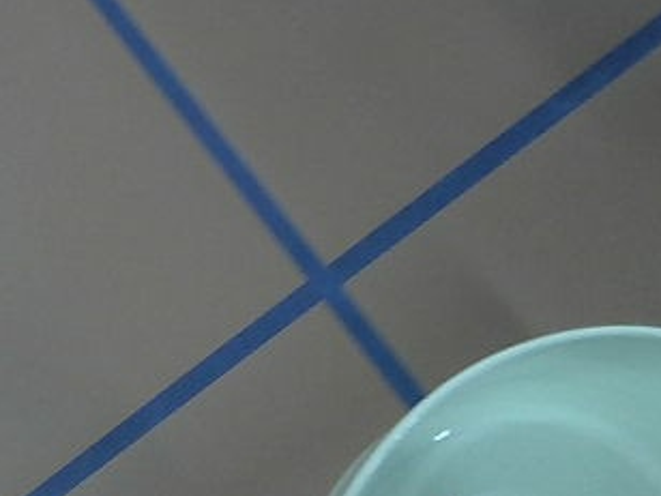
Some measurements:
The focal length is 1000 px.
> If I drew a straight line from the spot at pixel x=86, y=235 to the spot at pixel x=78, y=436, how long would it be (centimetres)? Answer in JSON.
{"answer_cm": 8.8}
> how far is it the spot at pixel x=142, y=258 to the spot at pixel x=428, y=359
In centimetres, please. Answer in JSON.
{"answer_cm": 12.8}
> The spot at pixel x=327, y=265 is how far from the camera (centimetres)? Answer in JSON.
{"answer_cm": 41.9}
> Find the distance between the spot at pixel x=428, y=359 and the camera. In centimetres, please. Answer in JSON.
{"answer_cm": 41.1}
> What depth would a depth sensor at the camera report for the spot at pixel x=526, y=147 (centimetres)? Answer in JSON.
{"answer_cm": 40.8}
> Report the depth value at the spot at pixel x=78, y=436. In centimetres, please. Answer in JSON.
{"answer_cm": 43.2}
